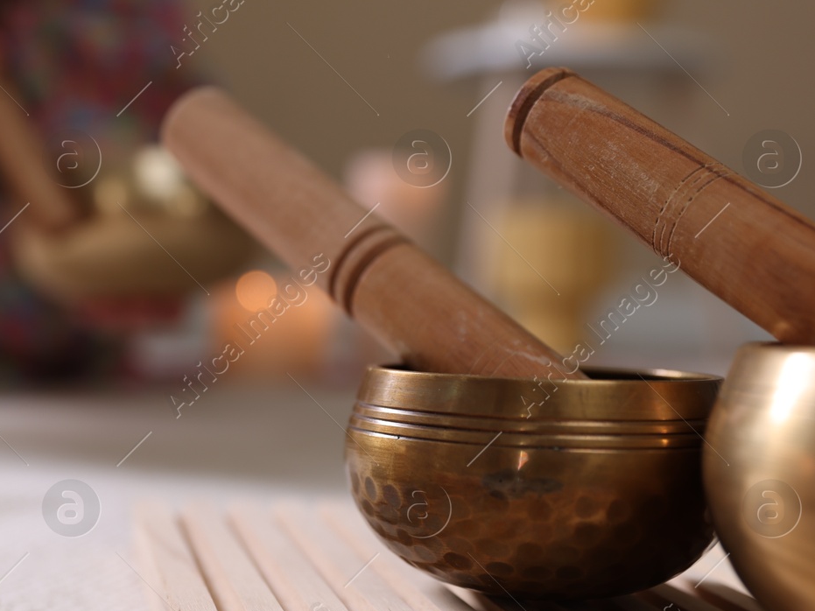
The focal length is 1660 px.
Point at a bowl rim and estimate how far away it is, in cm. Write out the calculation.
Pixel: (545, 395)
Opposite edges: (358, 392), (716, 395)
Apparent size = sqrt((716 - 358)**2 + (395 - 392)**2) = 358 px
Physical size ~ 8.7 cm
Depth = focal length * physical size / apparent size = 1660 * 8.7 / 358 = 40.3 cm
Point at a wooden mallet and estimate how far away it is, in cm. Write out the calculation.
Pixel: (348, 248)
Opposite edges: (172, 109), (562, 378)
Apparent size = sqrt((562 - 172)**2 + (378 - 109)**2) = 474 px
Physical size ~ 13.3 cm
Depth = focal length * physical size / apparent size = 1660 * 13.3 / 474 = 46.6 cm
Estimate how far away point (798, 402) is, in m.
0.351
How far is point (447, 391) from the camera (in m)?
0.409
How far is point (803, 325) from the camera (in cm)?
37.3
